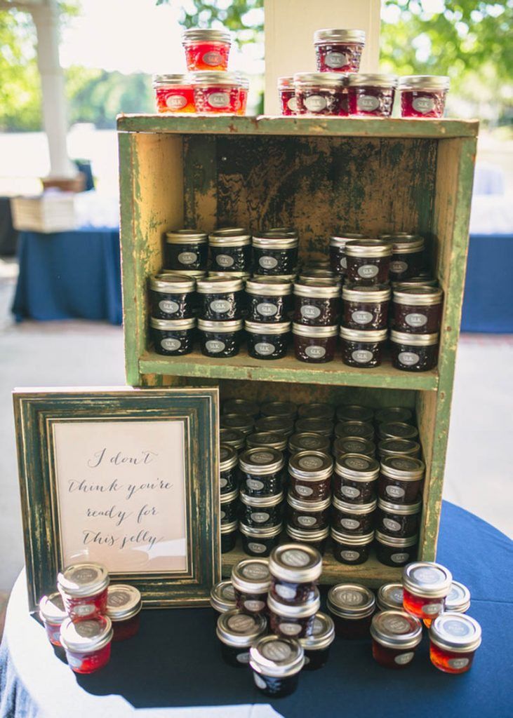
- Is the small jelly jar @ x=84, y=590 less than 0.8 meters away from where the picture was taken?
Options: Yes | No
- No
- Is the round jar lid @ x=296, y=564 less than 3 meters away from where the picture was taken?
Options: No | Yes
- Yes
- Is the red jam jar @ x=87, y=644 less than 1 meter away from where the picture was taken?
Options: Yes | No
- No
